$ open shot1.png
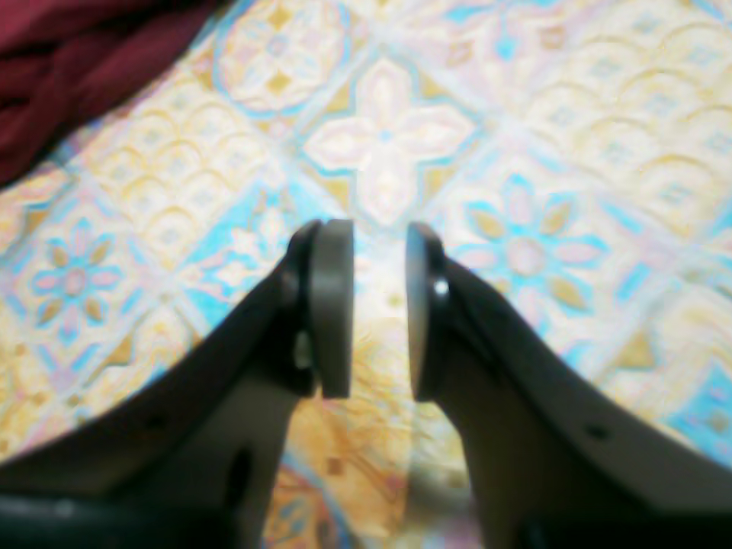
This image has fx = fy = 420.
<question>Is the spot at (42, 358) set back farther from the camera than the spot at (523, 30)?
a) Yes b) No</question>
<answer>a) Yes</answer>
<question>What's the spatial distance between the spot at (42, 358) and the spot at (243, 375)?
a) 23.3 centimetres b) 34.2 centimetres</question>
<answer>a) 23.3 centimetres</answer>
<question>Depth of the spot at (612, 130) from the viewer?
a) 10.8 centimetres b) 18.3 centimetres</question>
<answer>b) 18.3 centimetres</answer>
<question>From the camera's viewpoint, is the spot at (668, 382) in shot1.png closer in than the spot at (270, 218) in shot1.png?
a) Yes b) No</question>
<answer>a) Yes</answer>
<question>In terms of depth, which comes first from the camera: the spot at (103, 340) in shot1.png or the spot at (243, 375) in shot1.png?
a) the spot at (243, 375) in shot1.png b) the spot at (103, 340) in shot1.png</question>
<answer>a) the spot at (243, 375) in shot1.png</answer>
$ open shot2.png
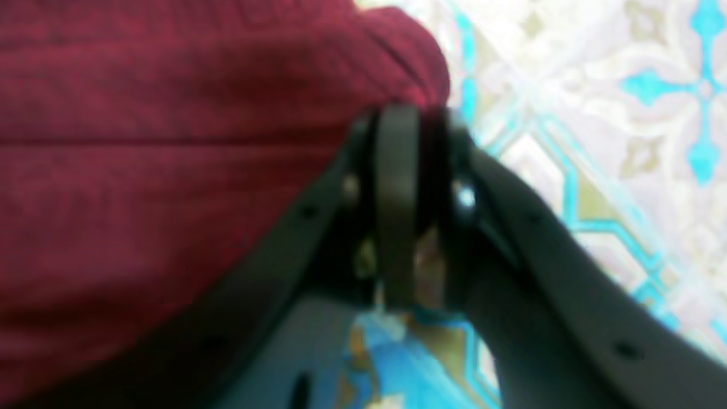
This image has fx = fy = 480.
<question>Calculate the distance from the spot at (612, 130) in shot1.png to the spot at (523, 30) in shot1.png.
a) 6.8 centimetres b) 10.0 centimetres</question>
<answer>a) 6.8 centimetres</answer>
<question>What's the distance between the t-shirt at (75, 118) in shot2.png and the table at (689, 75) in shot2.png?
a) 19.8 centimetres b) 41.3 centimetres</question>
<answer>a) 19.8 centimetres</answer>
